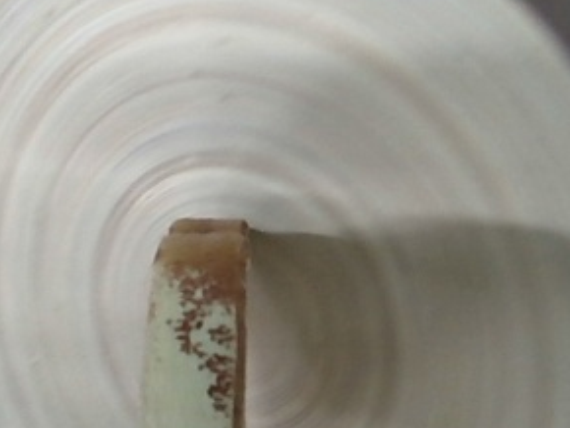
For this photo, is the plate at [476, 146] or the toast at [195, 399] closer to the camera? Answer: the toast
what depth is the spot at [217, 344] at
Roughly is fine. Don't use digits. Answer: five inches
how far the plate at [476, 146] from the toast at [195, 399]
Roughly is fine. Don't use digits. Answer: five inches
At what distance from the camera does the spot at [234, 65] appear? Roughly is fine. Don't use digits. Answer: ten inches
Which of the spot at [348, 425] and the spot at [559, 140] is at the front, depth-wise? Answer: the spot at [559, 140]
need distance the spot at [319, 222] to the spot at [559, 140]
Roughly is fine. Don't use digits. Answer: three inches
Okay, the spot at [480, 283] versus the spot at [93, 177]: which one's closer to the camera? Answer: the spot at [480, 283]
